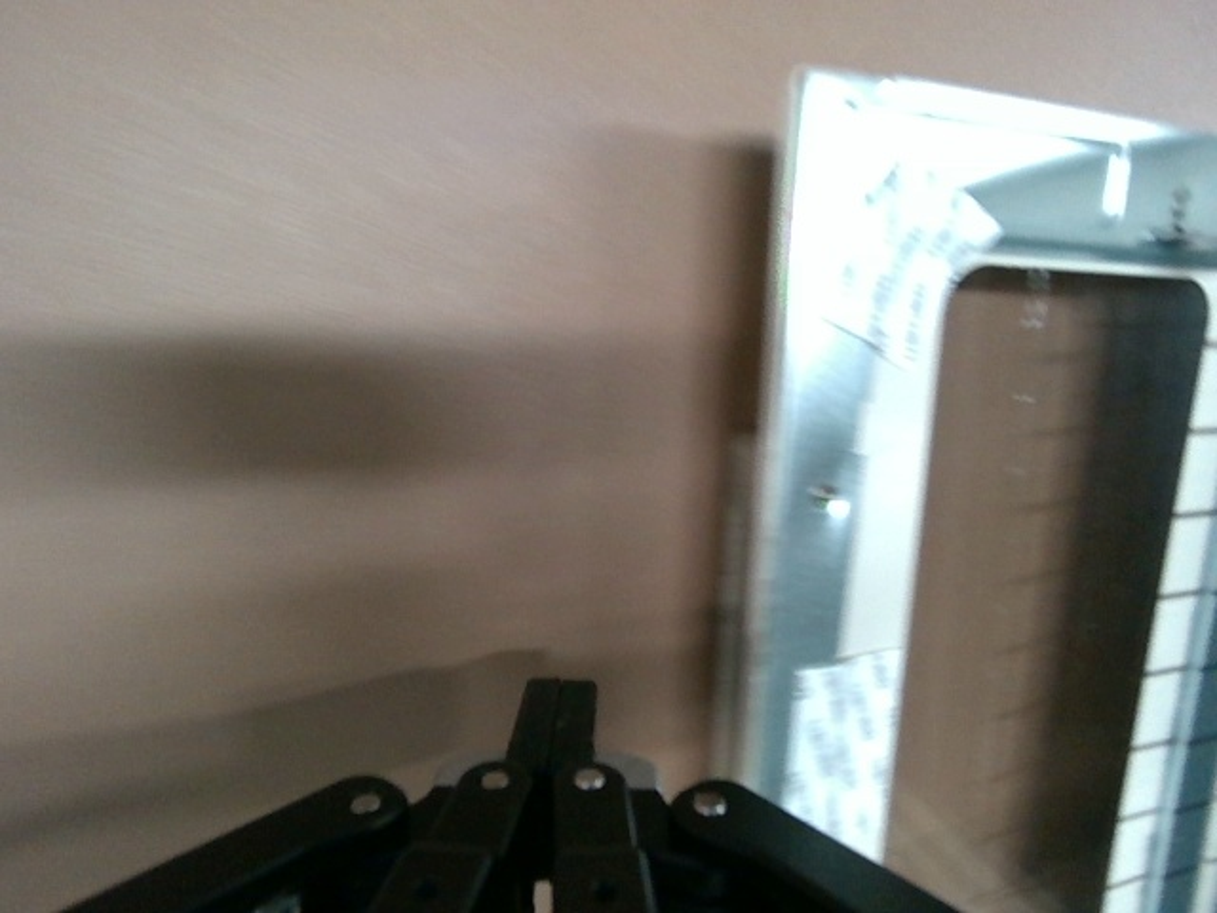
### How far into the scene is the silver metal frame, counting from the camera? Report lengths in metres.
0.149

